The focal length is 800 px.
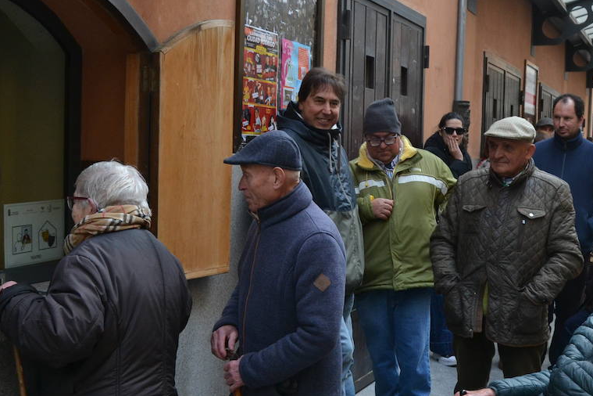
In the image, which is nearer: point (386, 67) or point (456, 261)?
point (456, 261)

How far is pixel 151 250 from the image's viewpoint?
262cm

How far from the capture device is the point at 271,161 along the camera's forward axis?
2.75 metres

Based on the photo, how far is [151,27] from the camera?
3.30 meters

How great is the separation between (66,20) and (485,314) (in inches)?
91.0

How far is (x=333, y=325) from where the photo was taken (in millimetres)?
2673

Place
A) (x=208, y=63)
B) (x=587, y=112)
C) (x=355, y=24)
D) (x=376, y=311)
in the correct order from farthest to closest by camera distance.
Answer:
(x=587, y=112) > (x=355, y=24) > (x=376, y=311) > (x=208, y=63)

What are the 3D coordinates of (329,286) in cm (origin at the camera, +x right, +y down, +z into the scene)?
(11, 30, 270)

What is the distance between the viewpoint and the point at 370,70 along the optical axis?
5669 millimetres

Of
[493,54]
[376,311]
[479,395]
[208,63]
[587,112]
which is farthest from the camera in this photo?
[587,112]

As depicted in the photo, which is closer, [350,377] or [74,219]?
[74,219]

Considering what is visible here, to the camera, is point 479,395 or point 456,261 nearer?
point 479,395

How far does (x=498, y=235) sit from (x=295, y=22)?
169 centimetres

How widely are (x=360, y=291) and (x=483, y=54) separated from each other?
5206mm

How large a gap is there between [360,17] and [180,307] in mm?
3158

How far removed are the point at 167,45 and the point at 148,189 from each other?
26.2 inches

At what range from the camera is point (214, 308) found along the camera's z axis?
383 centimetres

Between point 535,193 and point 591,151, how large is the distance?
1722 millimetres

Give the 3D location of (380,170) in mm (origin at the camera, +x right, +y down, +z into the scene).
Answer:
(456, -150, 4283)

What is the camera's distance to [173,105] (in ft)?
10.7

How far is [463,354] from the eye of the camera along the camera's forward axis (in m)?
3.97

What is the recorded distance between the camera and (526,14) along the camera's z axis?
36.0ft

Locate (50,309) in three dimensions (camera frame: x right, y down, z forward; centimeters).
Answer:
(-71, 32, 233)
